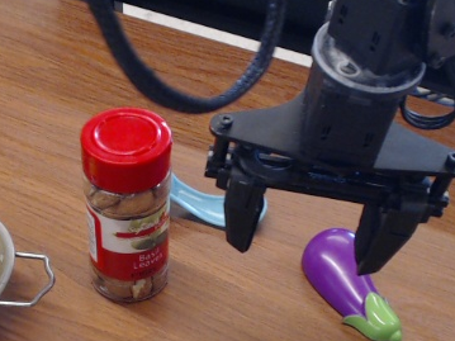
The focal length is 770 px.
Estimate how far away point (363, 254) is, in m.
0.347
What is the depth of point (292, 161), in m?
0.326
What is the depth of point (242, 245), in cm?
35.0
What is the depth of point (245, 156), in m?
0.316
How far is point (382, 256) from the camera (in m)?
0.338
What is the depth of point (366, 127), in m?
0.285
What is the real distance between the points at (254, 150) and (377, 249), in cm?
7.1
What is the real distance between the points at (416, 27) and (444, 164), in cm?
7.5
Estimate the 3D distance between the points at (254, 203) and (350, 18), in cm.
9.1
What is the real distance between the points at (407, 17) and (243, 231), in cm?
12.5
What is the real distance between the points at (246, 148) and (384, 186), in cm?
5.9
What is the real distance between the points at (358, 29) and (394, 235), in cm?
10.1
